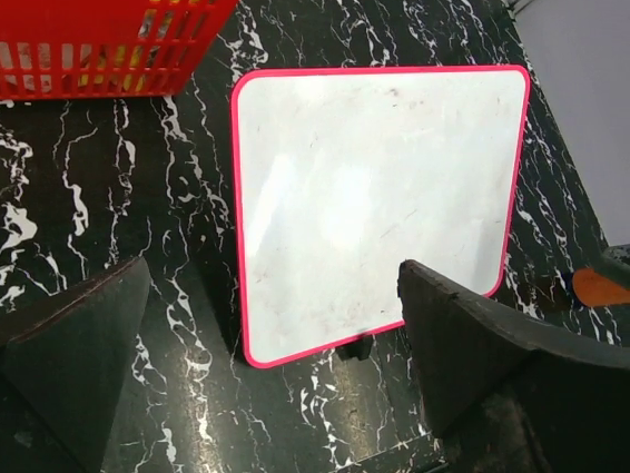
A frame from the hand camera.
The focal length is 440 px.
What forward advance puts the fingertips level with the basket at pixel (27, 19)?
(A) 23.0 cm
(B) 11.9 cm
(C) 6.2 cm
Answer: (A) 23.0 cm
